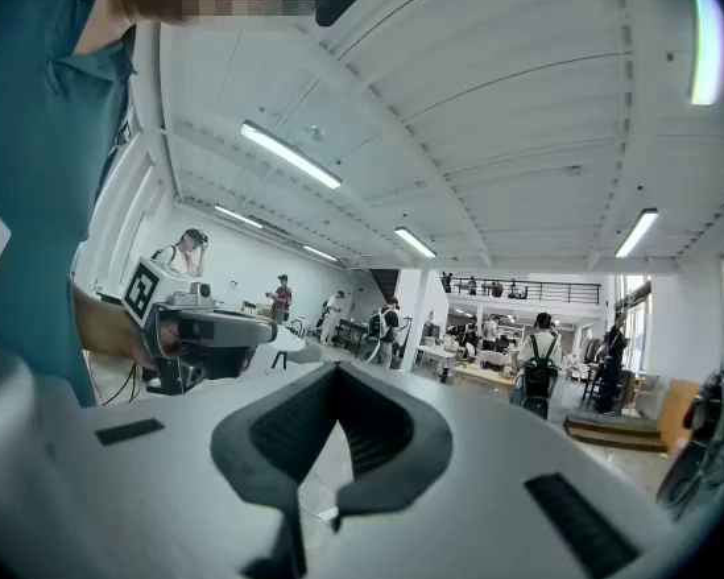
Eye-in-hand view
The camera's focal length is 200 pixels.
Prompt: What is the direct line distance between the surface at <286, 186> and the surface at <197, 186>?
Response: The surface at <286, 186> and the surface at <197, 186> are 2.21 m apart.

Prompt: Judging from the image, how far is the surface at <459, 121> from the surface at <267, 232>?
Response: The segment joining the surface at <459, 121> and the surface at <267, 232> has a length of 4.97 m.

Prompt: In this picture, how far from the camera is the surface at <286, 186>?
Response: In camera coordinates, the surface at <286, 186> has a depth of 2.60 m.

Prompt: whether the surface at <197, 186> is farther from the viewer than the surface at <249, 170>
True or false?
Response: true

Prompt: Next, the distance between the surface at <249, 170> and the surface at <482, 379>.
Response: The estimated distance from the surface at <482, 379> to the surface at <249, 170> is 4.36 m.

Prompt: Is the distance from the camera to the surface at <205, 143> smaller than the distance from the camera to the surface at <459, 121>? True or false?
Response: false

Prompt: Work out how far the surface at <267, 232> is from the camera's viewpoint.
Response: The camera sees the surface at <267, 232> at a depth of 4.84 m.

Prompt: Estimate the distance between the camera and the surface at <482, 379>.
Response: Along the camera's viewing axis, the surface at <482, 379> is 2.53 m out.

